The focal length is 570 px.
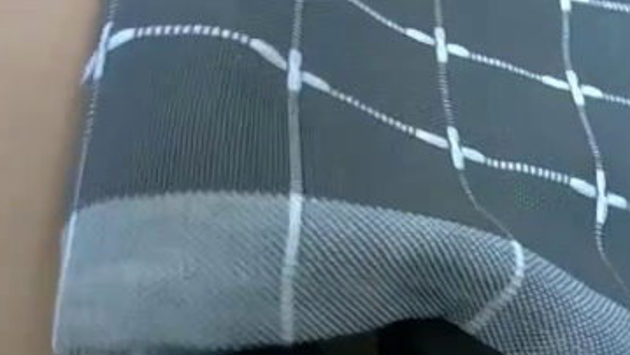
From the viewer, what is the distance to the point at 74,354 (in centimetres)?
8.2

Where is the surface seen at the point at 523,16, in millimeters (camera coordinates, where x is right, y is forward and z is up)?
(50, 141, 38)

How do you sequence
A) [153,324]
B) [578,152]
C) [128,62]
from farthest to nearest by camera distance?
[578,152], [128,62], [153,324]

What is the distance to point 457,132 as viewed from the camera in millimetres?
121

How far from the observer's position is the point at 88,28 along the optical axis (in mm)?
113

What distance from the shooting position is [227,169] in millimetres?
89

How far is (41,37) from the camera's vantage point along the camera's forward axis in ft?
0.36

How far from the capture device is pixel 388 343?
92 mm

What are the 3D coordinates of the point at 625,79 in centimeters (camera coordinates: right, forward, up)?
(7.4, 14.0, 2.3)

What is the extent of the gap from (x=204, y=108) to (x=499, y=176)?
0.206 ft

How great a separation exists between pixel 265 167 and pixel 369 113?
2.8 cm

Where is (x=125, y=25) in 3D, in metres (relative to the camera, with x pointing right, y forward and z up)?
(-0.034, 0.103, 0.027)

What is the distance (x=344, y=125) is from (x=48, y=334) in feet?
0.20

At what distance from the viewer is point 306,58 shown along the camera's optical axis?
0.11 meters

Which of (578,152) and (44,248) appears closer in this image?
(44,248)

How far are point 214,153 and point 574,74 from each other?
93 millimetres

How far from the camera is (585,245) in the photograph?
0.12 meters

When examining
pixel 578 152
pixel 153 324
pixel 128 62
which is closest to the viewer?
pixel 153 324

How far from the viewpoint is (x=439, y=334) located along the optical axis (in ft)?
0.28

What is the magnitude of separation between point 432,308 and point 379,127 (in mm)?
38

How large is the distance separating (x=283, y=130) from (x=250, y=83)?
11mm

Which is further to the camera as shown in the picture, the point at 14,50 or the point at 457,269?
the point at 14,50
